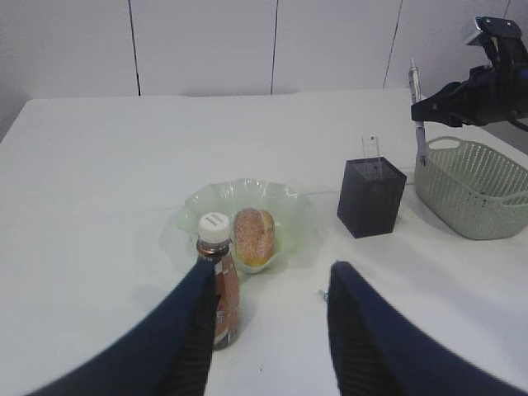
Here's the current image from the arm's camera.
- Going by the image alone, is the pen holder at pixel 373,181 on the right or the left of the bread?
- Right.
- Is the pen holder at pixel 373,181 too broad to fit between fingers with a 2 in opening? Return a boolean.
- True
